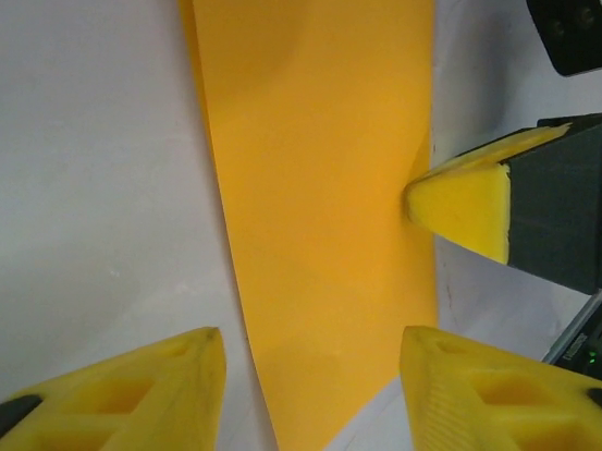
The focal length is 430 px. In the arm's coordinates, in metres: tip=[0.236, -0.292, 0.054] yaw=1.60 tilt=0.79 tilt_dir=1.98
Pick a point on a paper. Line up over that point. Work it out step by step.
Paper: pixel (308, 21)
Where the gripper would land: (220, 296)
Offset right in the picture ~ 0.032 m
Offset up in the picture ~ 0.077 m
Picture right, in the arm's axes = (cos(yaw), sin(yaw)) = (cos(1.60), sin(1.60)) = (-0.029, 1.000)
Picture up, in the arm's axes = (-sin(yaw), cos(yaw)) = (-1.000, -0.029)
Move = offset right * picture right + offset up * picture up = 0.032 * (-0.029, 1.000) + 0.077 * (-1.000, -0.029) = (-0.078, 0.030) m
Target = tip + move = (0.236, -0.292) + (-0.078, 0.030) = (0.158, -0.262) m
Length of the move = sqrt((-0.078)**2 + 0.030**2) = 0.084 m
Lined up before moving (within 0.02 m)? 0.084 >= 0.02, so no
